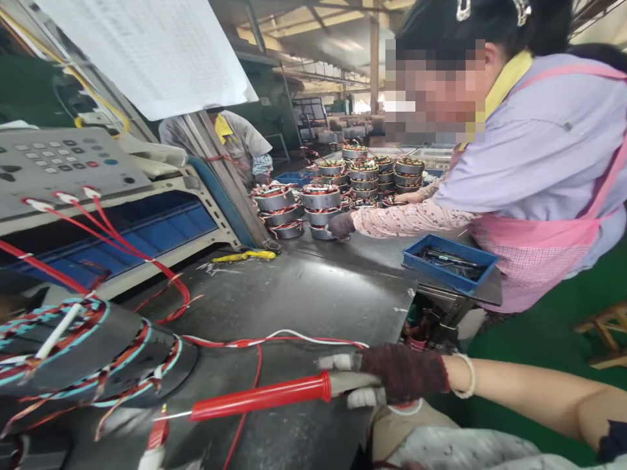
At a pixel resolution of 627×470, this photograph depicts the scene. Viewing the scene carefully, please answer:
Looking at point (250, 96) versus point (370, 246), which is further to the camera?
point (370, 246)

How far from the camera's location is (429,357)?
10.66 inches

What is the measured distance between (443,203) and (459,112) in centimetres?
26.2

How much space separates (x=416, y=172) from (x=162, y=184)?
0.779 m

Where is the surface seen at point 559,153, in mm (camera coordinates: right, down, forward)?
(375, -166, 243)

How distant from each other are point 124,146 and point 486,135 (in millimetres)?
666

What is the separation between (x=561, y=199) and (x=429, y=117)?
33.6 cm

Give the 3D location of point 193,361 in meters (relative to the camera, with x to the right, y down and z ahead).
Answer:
(-0.212, 0.308, 0.431)

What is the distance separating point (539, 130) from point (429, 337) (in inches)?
34.11

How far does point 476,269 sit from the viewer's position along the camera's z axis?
451mm

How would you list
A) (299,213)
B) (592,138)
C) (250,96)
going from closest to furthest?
(592,138)
(250,96)
(299,213)

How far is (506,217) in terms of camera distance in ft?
1.287

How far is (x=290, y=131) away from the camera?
4194 millimetres

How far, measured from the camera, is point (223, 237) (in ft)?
2.348

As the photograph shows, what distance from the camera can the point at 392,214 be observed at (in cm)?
43.3

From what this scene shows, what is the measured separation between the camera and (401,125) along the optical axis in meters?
0.564

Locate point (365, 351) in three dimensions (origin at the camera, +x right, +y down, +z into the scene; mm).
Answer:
(77, 225, 290)

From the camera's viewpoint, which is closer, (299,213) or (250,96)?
(250,96)

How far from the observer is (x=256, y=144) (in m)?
1.156

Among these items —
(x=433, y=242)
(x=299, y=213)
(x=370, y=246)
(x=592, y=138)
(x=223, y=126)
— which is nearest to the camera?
(x=592, y=138)

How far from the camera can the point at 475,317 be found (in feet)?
1.847

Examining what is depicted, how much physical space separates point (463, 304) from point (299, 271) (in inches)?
17.49
